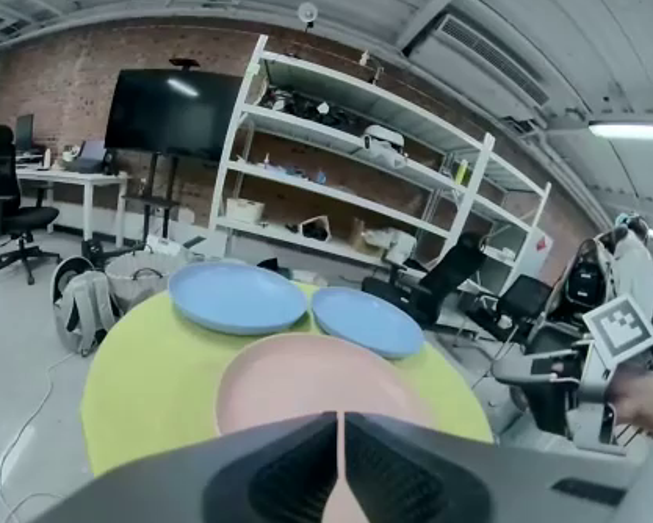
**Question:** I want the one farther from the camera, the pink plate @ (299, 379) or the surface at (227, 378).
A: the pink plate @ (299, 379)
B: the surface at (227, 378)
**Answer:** A

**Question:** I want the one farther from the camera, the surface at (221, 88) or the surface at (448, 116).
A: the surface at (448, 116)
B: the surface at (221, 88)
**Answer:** A

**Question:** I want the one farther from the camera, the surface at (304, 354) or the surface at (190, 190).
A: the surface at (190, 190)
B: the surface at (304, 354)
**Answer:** A

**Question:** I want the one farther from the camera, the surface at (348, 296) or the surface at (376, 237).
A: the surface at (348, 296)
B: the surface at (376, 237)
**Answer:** B

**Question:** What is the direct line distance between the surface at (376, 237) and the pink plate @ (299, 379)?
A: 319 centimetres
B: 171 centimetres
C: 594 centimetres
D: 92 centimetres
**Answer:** B

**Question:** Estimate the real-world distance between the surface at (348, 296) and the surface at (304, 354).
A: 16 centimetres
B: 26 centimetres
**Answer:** B

